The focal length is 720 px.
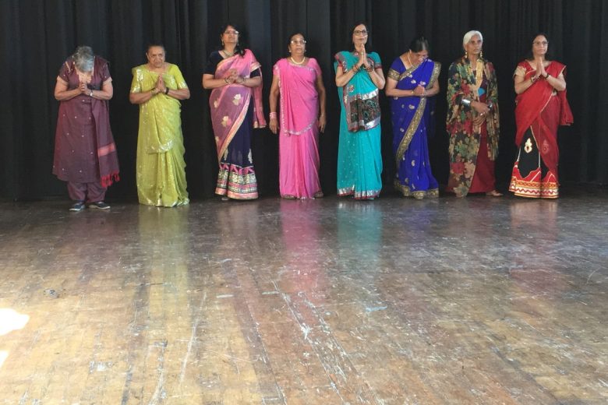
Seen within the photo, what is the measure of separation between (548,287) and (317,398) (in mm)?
1561

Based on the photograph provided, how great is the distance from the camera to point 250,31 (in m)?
6.17

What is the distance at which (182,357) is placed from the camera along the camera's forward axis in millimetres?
2477

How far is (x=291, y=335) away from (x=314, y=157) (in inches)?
140

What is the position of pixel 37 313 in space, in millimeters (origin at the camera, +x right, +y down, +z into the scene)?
(-1110, 462, 2992)

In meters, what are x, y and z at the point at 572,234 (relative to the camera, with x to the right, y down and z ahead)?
(1.65, 0.20, 4.42)

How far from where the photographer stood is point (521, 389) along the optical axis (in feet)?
7.21

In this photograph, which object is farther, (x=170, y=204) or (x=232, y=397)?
(x=170, y=204)

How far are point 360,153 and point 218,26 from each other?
1.69m

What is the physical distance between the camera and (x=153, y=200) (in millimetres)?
5914

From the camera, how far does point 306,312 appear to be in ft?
9.70

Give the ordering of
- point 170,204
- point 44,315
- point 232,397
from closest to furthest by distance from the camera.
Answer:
point 232,397 < point 44,315 < point 170,204

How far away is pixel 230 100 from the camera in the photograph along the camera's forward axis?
5930mm

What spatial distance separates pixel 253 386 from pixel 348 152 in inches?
156

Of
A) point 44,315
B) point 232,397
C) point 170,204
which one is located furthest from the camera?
point 170,204

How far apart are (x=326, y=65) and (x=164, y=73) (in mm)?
1428

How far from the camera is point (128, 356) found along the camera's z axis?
2488mm

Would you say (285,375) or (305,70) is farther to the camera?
(305,70)

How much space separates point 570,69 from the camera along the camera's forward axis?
675 centimetres

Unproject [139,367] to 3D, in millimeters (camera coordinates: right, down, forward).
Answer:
(-549, 549, 2395)

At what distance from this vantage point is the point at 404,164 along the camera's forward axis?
610 centimetres

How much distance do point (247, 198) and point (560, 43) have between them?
3.29 m

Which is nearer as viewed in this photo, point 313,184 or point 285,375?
point 285,375
